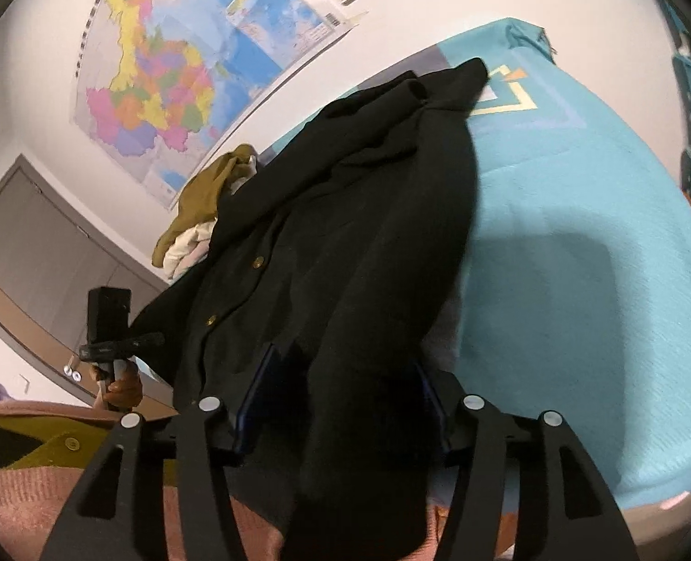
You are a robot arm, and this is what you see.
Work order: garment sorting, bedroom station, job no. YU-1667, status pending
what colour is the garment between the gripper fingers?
The garment is black.
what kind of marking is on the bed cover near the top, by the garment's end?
It has a geometric design with nested angular outlines.
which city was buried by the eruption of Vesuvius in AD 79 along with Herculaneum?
Pompeii was buried in that eruption.
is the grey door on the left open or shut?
The door is shut.
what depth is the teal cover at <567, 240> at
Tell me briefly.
Around 3.9 inches.
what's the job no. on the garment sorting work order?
YU-1667
